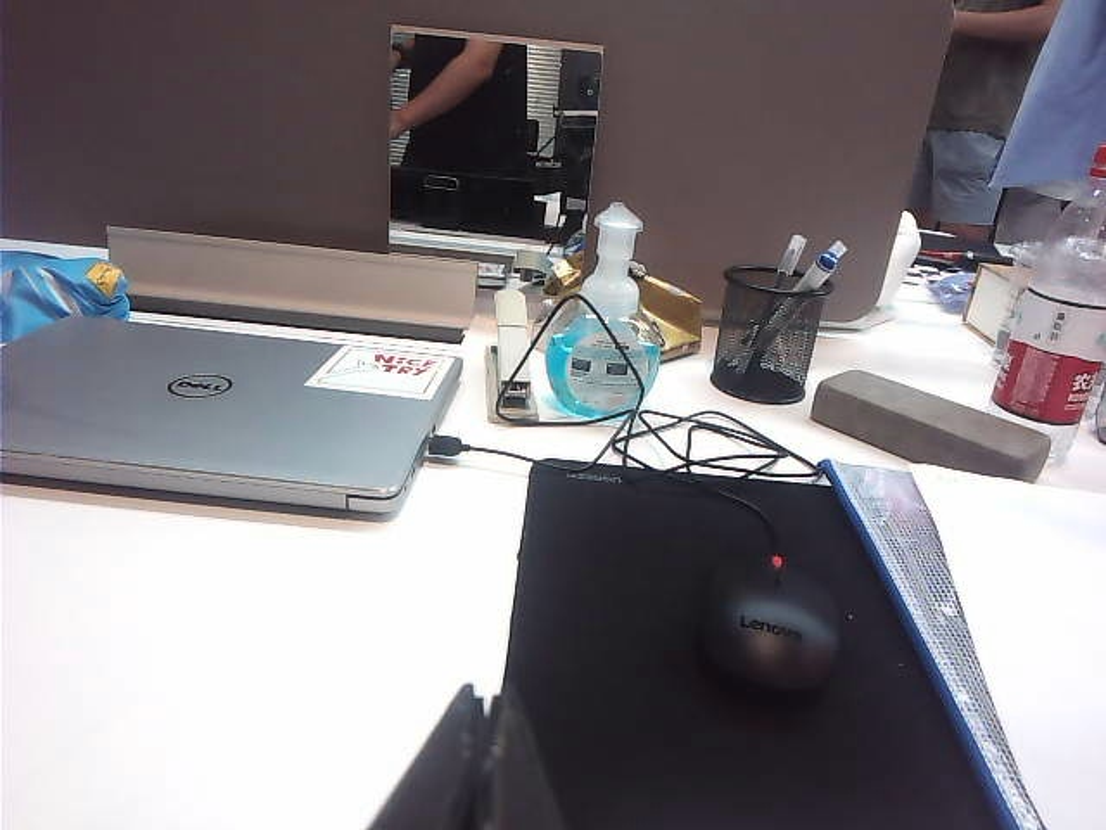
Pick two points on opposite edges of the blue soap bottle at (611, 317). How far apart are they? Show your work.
Physical span ≈ 15.3 cm
Endpoints: (587, 418), (637, 216)
Span in pixels = sqrt((637 - 587)^2 + (418 - 216)^2) = 208 px
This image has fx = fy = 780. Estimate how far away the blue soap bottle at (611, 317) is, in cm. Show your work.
Depth = focal length * physical span / span in pixels = 780 * 15.3 / 208 = 57.4 cm
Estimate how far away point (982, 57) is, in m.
2.35
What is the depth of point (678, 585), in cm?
41.2
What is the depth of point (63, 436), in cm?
46.0
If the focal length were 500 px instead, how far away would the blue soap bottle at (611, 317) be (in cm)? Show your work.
Depth = focal length * physical span / span in pixels = 500 * 15.3 / 208 = 36.8 cm
